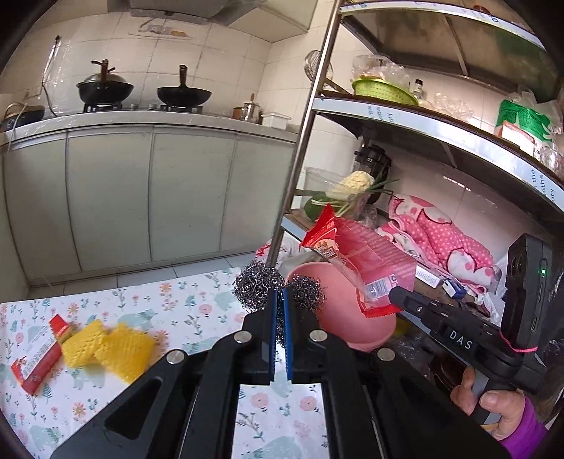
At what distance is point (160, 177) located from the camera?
80.8cm

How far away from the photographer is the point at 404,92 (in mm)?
406

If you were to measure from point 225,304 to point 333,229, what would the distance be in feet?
0.779

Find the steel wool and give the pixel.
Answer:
[279,288]

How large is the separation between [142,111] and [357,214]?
88.1 centimetres

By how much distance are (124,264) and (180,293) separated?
81.4 centimetres

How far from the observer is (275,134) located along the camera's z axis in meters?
1.046

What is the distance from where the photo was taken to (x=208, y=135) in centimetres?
85.0

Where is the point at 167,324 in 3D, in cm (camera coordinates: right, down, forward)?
(-16.6, 12.4, 27.1)

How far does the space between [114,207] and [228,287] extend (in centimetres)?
74.8

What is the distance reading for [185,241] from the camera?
3.436 feet

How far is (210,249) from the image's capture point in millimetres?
1172

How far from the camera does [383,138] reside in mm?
761

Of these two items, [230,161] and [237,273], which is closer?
[237,273]

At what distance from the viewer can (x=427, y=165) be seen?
0.643 meters

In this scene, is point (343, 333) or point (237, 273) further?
point (343, 333)

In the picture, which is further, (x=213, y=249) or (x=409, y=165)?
(x=213, y=249)

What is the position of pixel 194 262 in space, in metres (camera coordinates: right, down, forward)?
(-0.492, 0.125, 1.164)
